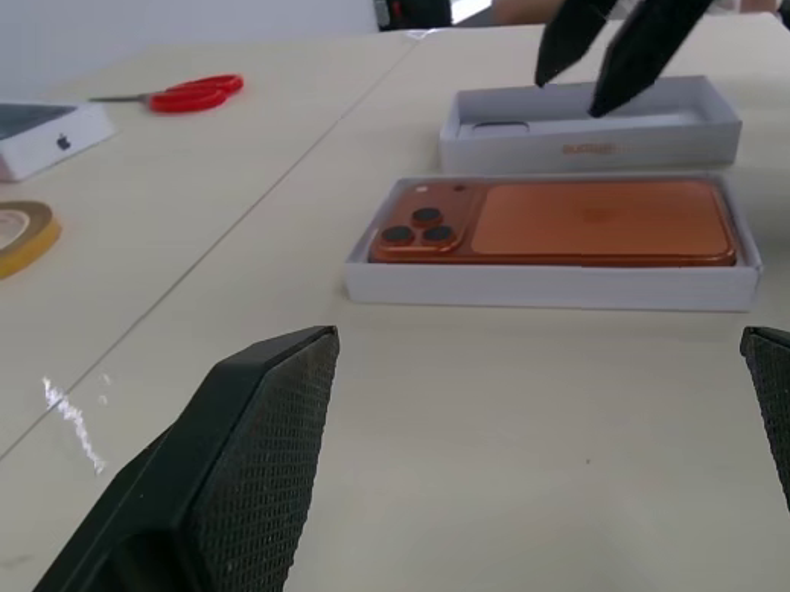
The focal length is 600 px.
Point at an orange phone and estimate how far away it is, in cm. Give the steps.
Location: (627, 222)
Opposite edges: (382, 222), (729, 222)
Span in the image = 729 - 382 = 347 px
True span ≈ 15.6 cm
Distance = focal length · true span / span in the image = 600 · 15.6 / 347 = 27.0 cm
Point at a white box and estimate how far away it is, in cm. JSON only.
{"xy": [542, 145], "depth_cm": 36.5}
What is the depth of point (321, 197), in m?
0.364
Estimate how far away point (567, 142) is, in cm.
36.1
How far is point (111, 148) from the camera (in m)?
0.478
